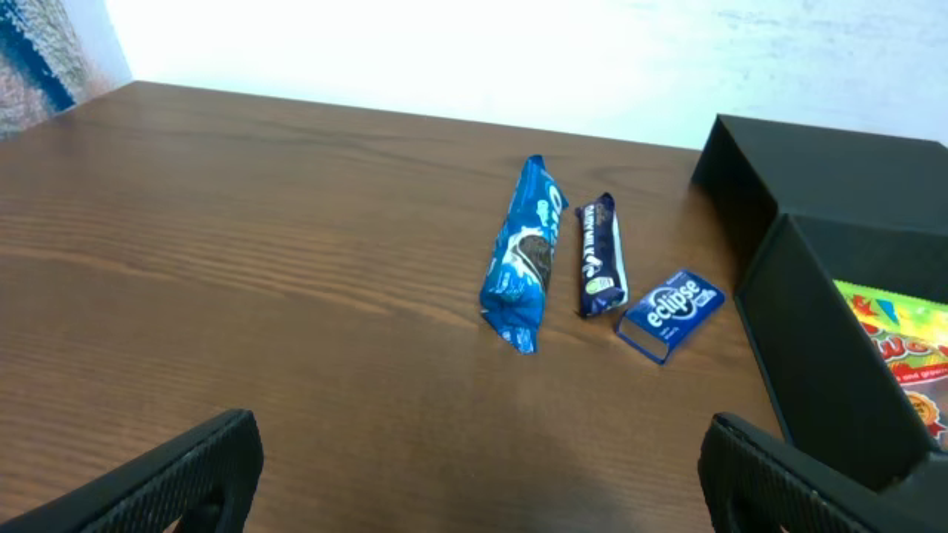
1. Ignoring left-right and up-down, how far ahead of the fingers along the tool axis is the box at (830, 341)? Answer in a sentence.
The box at (830, 341) lies ahead of the gripper tips, along the gripper axis, by 14 cm.
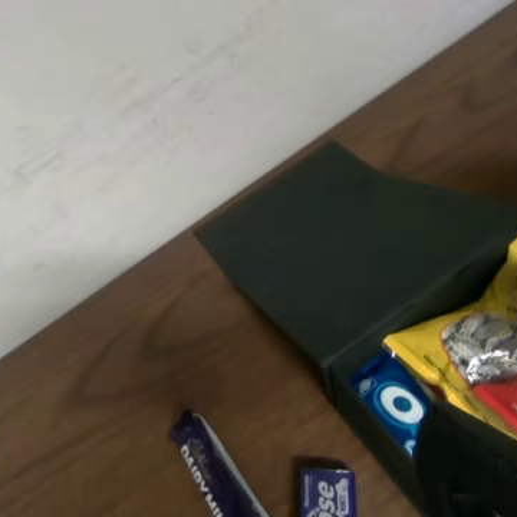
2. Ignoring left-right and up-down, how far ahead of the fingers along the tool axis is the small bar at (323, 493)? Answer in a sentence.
The small bar at (323, 493) lies ahead of the gripper tips, along the gripper axis, by 15 cm.
